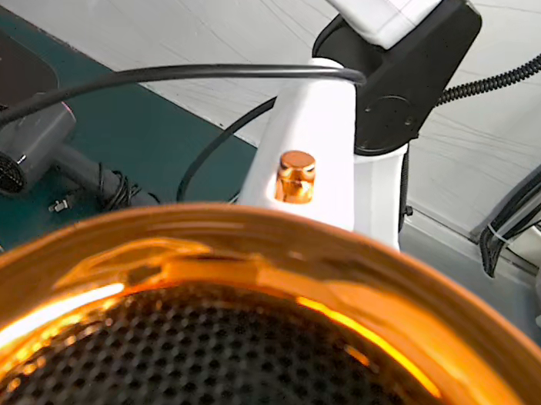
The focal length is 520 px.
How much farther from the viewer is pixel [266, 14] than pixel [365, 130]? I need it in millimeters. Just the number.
388
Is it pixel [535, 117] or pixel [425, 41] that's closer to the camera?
pixel [425, 41]
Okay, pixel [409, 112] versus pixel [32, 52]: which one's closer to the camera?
pixel [409, 112]
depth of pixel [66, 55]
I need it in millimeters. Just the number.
778
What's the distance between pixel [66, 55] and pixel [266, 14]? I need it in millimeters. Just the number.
324
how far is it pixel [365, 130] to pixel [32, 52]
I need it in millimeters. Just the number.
565
